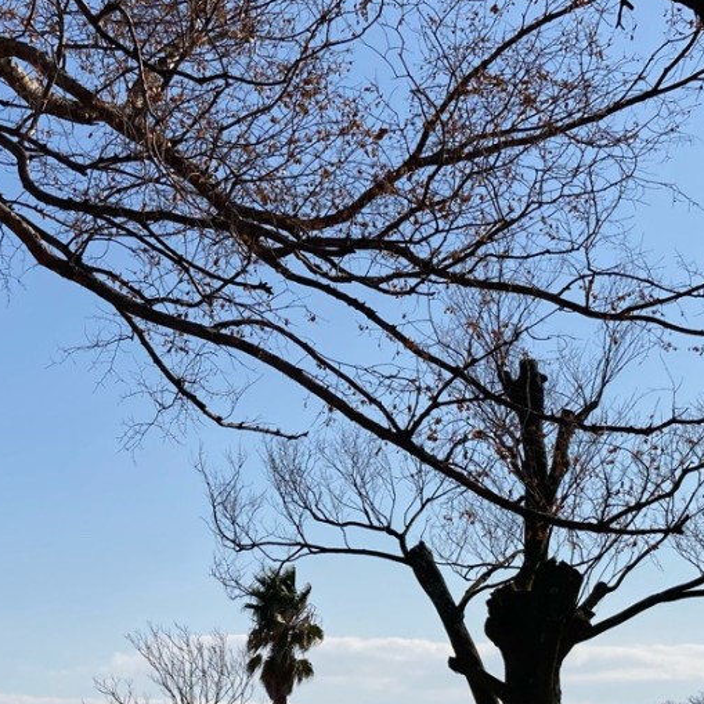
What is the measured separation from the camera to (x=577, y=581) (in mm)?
9283

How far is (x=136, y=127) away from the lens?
20.0ft

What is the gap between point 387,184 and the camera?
6743 millimetres

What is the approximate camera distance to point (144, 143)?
19.7ft

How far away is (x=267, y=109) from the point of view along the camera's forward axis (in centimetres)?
677

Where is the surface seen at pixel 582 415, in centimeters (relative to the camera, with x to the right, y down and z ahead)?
(120, 34, 755)

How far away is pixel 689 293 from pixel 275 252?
6.76ft

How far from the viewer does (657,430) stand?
6.51m

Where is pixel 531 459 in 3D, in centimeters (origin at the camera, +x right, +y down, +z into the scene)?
(103, 62, 829)

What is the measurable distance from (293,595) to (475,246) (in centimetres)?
5356

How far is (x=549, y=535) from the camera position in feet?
30.3

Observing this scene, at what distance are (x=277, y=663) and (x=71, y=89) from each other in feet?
174

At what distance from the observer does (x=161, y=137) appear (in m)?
6.13

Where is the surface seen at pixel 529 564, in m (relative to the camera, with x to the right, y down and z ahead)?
(1.15, 1.39, 9.33)

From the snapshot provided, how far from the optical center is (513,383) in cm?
830
